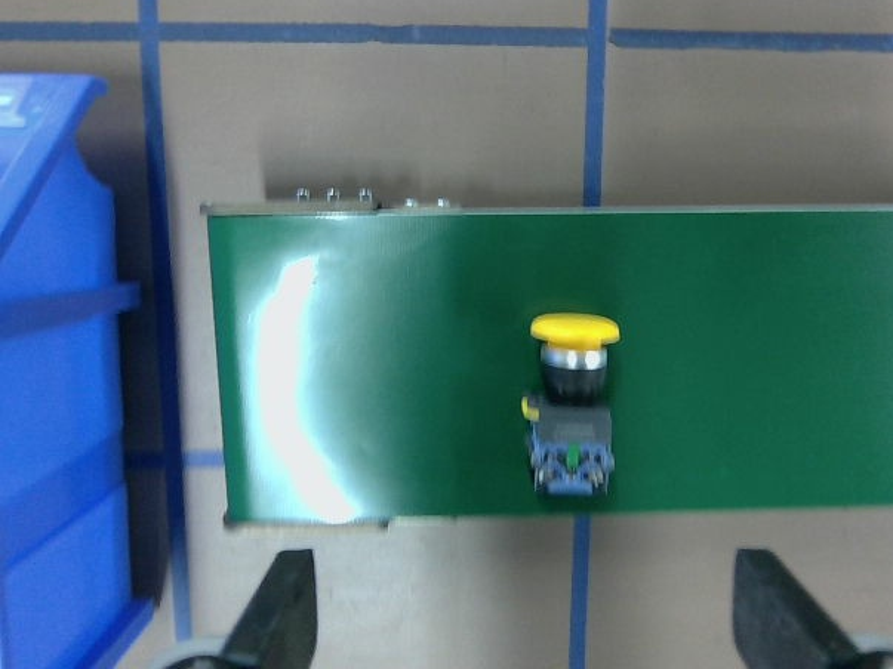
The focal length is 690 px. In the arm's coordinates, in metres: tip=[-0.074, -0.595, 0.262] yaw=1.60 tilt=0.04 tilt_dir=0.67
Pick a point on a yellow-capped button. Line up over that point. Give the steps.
Yellow-capped button: at (578, 332)
Going straight down, the gripper lands at: (493, 379)
Gap right in the image ≈ 0.042 m
Gap up in the image ≈ 0.025 m
Image right, in the arm's axes = (cos(yaw), sin(yaw)) = (cos(1.60), sin(1.60)) = (-0.029, 1.000)
Image up, in the arm's axes = (-sin(yaw), cos(yaw)) = (-1.000, -0.029)
Move = gap right · image right + gap up · image up = 0.042 · (-0.029, 1.000) + 0.025 · (-1.000, -0.029) = (-0.026, 0.041) m
Target = tip + move = (-0.074, -0.595) + (-0.026, 0.041) = (-0.100, -0.554) m
Distance to move = √((-0.026)² + 0.041²) = 0.049 m
Lined up to begin with (within 0.02 m)? 0.049 ≥ 0.02, so no
